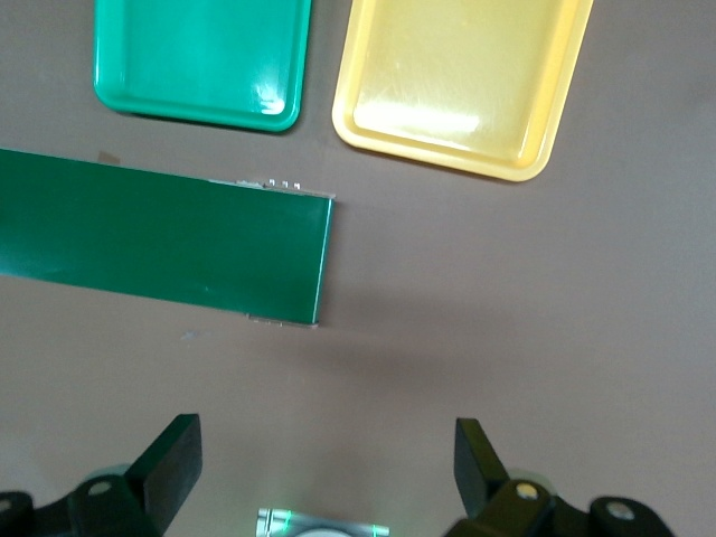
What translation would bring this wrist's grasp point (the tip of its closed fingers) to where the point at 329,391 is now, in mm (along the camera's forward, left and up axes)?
(444, 33, -110)

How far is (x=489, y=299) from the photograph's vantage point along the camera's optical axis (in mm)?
575

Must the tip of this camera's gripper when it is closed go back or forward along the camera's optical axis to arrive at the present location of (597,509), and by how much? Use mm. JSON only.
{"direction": "back", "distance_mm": 67}

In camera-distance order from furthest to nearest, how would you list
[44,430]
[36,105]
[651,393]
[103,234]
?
[44,430]
[651,393]
[36,105]
[103,234]

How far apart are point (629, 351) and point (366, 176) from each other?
0.424 m

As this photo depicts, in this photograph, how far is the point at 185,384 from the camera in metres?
0.615

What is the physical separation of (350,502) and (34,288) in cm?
54.6

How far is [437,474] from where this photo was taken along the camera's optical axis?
2.051 feet

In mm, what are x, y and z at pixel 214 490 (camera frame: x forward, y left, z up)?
(645, 220, -331)

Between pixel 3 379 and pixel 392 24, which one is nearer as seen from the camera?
pixel 392 24

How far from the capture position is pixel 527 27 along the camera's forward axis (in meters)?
0.511

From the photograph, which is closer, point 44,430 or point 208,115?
point 208,115

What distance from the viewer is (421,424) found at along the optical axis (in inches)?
24.09

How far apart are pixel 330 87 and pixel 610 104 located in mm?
343

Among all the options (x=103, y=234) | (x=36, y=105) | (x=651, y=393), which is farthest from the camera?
(x=651, y=393)

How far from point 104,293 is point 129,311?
1.62 inches

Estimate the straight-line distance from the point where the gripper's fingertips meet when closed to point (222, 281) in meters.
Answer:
0.381

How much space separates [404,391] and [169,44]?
21.39 inches

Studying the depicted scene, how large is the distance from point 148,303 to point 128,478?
1.747ft

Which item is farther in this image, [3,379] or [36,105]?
[3,379]

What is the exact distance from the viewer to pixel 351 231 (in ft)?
1.853

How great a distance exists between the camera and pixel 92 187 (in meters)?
0.495

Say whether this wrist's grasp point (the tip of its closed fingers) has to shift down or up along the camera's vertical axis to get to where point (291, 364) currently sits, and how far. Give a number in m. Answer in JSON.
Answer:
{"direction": "down", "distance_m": 0.071}

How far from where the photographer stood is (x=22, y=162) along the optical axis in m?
0.492

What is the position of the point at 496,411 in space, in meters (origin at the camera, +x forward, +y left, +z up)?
(0.604, -0.189, -0.197)

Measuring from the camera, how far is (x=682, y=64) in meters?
0.512

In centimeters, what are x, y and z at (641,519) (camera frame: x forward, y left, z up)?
(9.3, -6.1, -5.4)
